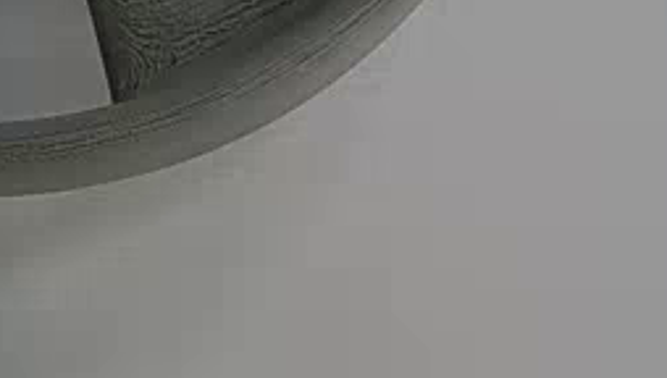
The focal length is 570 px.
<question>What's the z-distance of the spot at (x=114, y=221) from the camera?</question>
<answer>217 millimetres</answer>
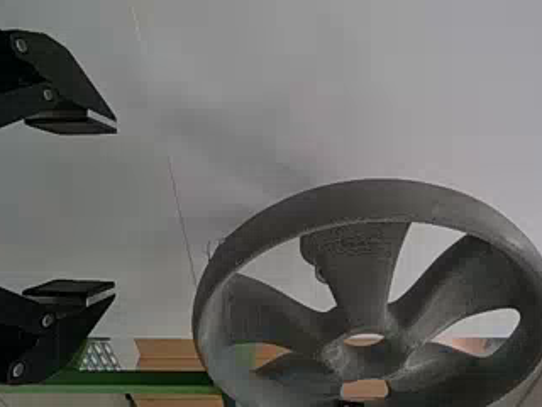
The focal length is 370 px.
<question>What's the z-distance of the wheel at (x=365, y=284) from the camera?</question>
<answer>276 millimetres</answer>
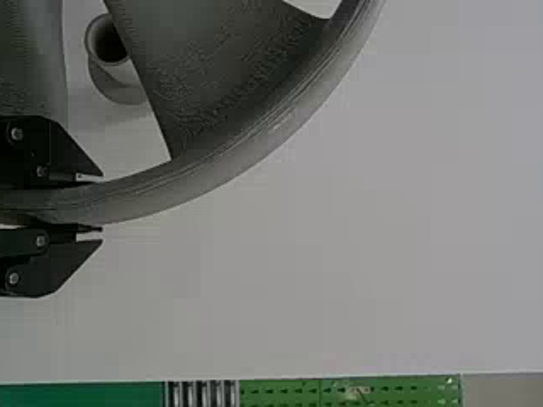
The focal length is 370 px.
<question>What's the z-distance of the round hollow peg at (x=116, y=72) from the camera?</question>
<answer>250 millimetres</answer>
